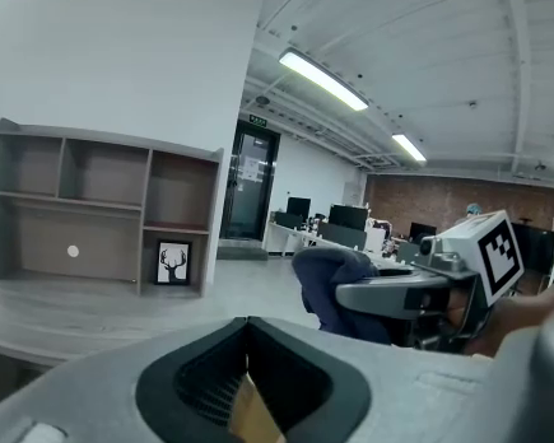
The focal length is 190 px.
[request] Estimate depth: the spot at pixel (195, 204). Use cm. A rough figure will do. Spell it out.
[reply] seventy-nine centimetres
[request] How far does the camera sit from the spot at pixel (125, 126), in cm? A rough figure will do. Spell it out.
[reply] fifty-eight centimetres
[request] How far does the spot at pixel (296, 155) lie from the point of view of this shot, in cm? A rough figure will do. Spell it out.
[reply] four hundred twenty-five centimetres
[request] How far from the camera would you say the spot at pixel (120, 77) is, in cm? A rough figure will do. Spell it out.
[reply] fifty-two centimetres
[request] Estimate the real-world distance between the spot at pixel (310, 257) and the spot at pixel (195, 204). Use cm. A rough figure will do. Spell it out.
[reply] seventy-one centimetres
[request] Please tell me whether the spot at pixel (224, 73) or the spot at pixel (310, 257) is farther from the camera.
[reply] the spot at pixel (224, 73)
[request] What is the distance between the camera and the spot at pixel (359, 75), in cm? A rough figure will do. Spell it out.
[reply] two hundred six centimetres
